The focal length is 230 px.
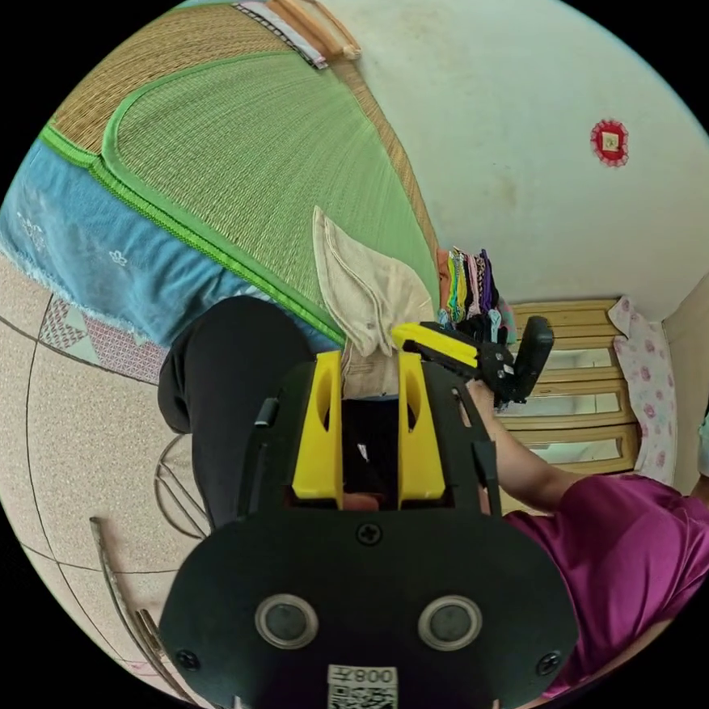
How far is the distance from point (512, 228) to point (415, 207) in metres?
0.999

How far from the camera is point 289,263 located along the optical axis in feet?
1.180

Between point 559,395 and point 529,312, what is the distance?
1.049m

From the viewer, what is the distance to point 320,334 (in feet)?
1.399

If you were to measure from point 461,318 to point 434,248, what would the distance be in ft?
1.960

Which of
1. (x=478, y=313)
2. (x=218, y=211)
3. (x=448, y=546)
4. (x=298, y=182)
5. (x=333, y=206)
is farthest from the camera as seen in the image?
(x=478, y=313)

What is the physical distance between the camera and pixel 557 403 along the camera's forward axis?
1.818 meters

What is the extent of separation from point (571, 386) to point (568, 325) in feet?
2.457

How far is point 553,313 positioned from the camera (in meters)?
2.076

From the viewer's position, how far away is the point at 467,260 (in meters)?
1.585

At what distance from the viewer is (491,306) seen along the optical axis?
1467 millimetres

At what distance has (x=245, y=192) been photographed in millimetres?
277

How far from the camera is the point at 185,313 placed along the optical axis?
322 mm

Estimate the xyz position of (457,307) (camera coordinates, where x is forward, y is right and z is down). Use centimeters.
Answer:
(155.2, 75.8, -35.3)

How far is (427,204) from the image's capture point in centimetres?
147.5

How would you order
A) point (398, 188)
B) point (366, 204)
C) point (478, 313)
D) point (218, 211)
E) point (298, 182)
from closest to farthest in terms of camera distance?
point (218, 211) → point (298, 182) → point (366, 204) → point (398, 188) → point (478, 313)

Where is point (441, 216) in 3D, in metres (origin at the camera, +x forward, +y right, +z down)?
(1.548, 0.670, -1.114)

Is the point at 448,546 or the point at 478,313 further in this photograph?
the point at 478,313

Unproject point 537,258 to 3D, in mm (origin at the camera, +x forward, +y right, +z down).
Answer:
(1667, 1768, -972)

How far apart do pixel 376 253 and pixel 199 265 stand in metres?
0.507

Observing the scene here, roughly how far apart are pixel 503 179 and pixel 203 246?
1853 mm

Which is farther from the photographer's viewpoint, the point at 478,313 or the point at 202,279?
the point at 478,313
